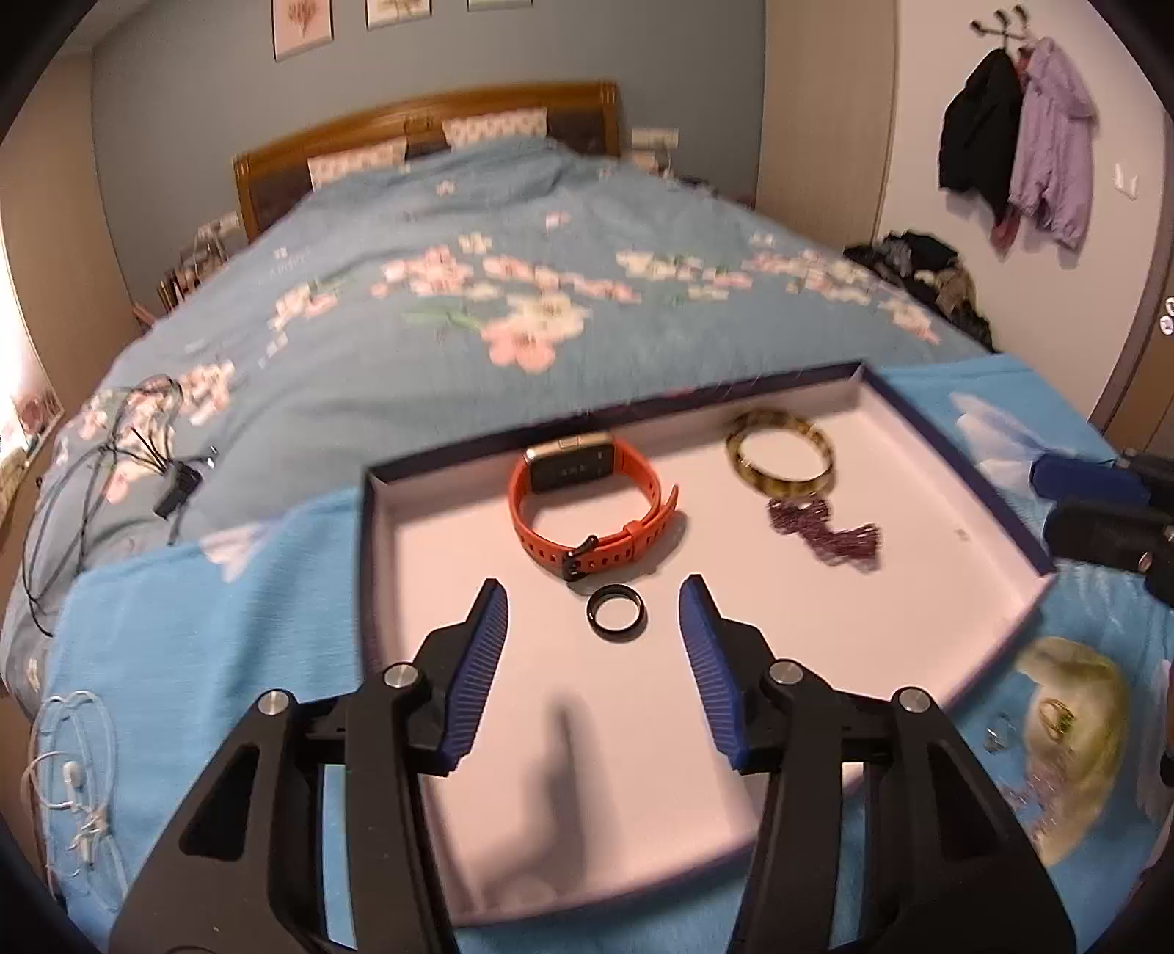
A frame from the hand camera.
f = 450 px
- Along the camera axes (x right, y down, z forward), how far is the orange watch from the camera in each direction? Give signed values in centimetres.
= (-1.0, -0.5, 20.0)
